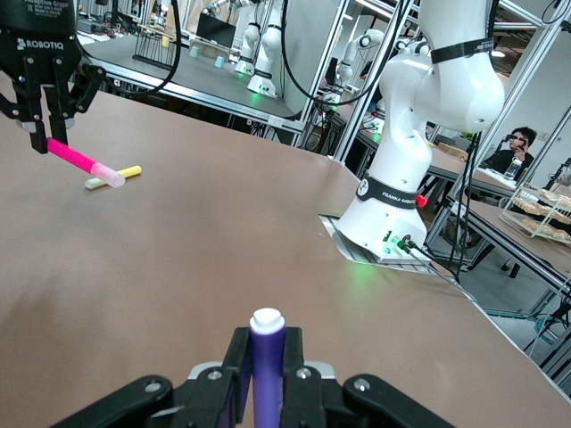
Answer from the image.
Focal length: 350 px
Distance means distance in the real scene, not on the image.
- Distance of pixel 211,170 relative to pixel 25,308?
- 569 mm
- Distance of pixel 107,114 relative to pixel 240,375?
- 1070 mm
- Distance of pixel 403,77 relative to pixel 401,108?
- 57 mm
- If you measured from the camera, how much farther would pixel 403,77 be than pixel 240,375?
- 522 mm
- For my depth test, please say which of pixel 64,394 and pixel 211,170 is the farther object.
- pixel 211,170
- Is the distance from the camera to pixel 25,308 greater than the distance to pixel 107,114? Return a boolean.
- false
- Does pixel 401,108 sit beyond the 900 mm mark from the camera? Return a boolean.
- false
